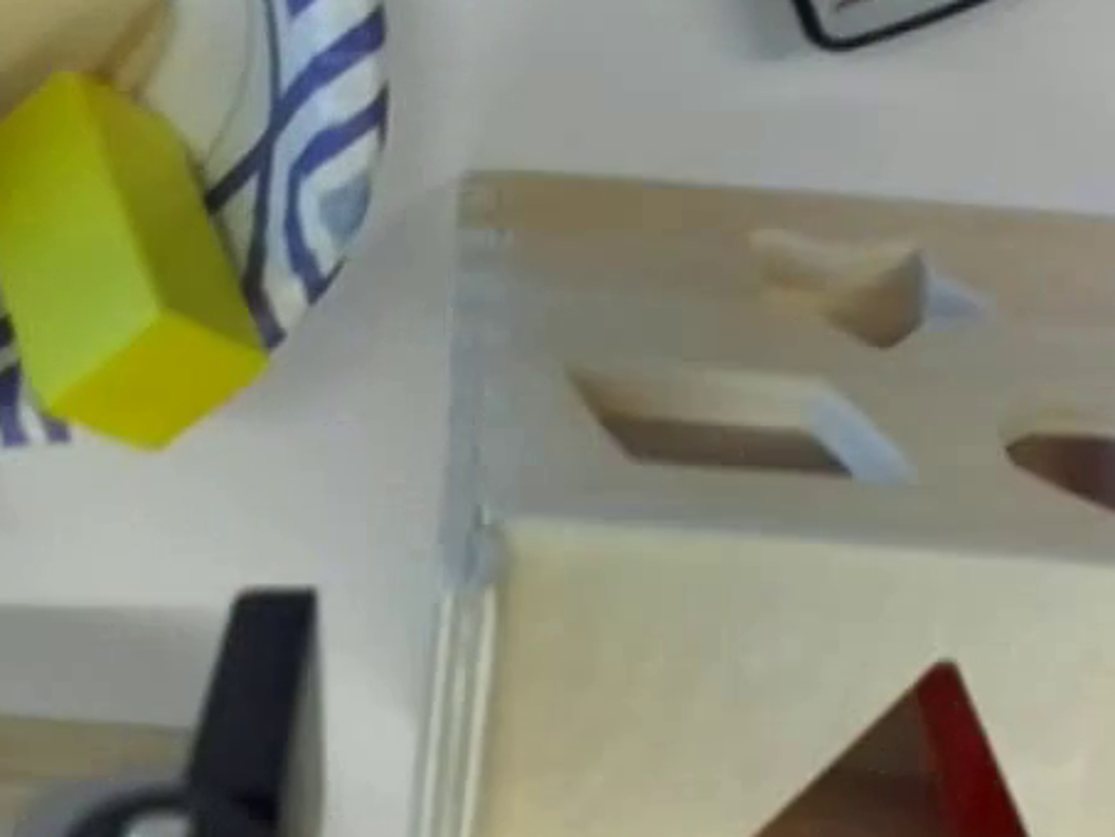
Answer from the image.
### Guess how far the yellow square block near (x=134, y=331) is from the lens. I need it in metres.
0.283 metres

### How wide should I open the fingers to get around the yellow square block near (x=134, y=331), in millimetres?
37 millimetres

